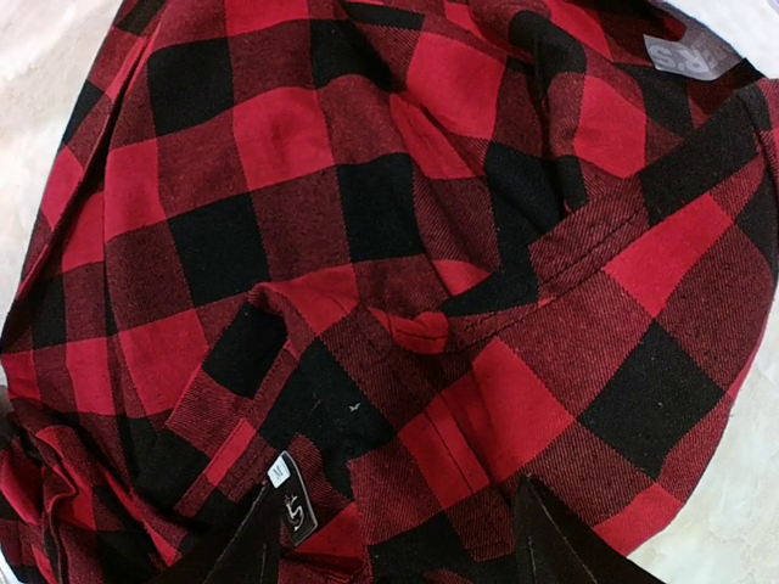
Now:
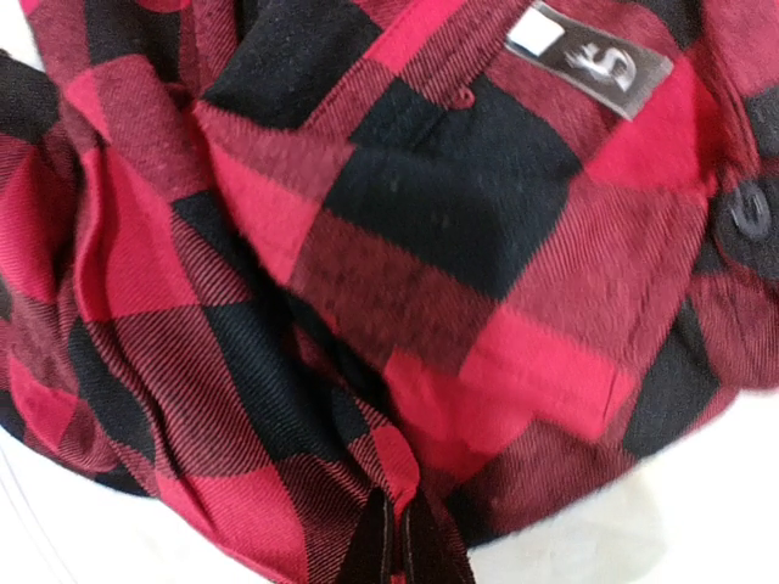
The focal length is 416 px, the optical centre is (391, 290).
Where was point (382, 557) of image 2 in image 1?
out of view
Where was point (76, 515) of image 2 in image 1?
out of view
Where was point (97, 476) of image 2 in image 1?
out of view
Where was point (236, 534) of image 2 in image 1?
out of view
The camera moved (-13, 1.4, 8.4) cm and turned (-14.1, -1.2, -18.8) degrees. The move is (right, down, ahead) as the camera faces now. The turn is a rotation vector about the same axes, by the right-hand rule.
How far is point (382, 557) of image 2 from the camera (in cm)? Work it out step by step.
Same point in image 1: out of view, so can't triangulate
Depth ~ 6.6 cm
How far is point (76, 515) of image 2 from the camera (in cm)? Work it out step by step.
Same point in image 1: out of view, so can't triangulate
Depth ~ 14.9 cm
